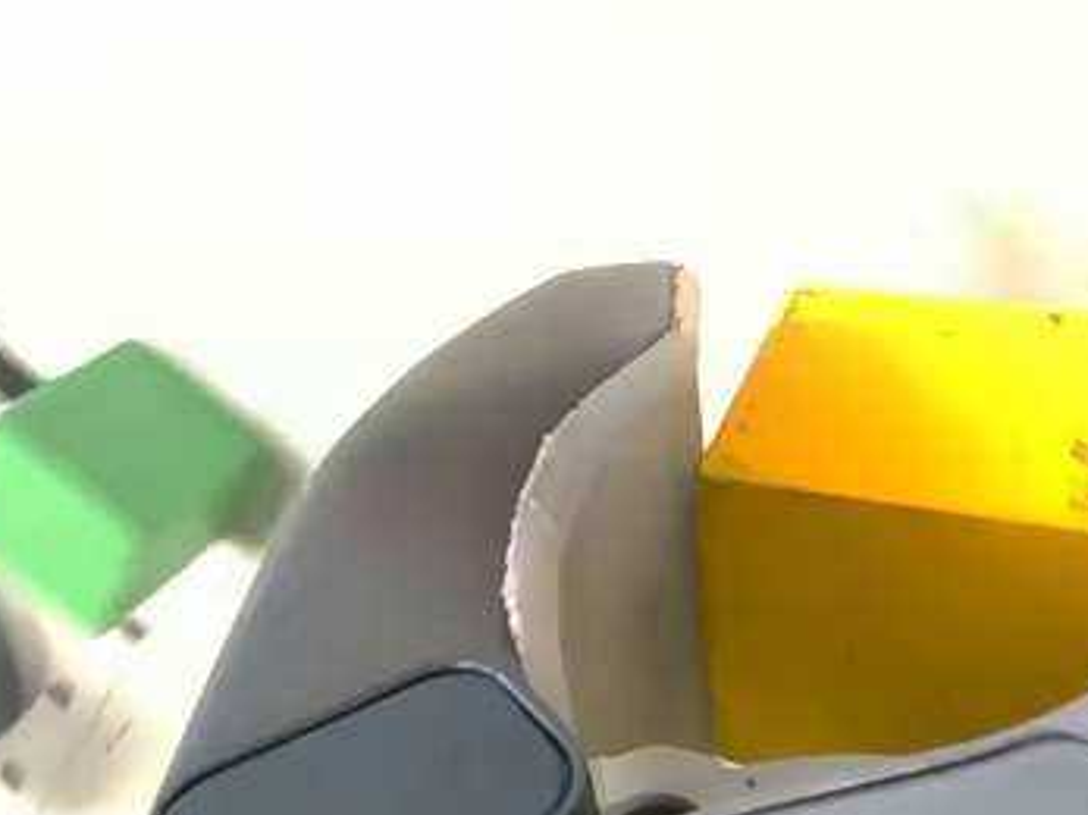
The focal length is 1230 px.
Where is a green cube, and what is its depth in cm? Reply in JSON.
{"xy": [120, 468], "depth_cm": 24.7}
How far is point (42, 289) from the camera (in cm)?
27.5
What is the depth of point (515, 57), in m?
0.21
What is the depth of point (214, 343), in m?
0.26
